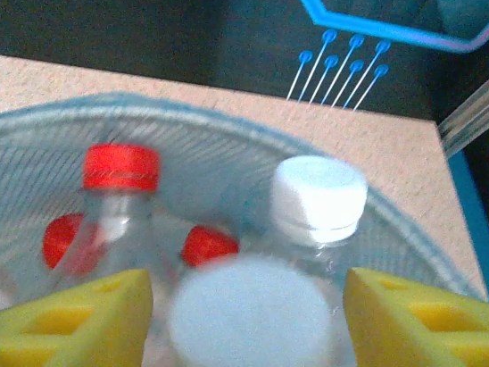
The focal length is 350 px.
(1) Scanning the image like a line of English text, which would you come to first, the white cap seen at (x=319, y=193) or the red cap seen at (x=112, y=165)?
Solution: the red cap
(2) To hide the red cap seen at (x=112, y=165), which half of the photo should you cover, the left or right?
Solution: left
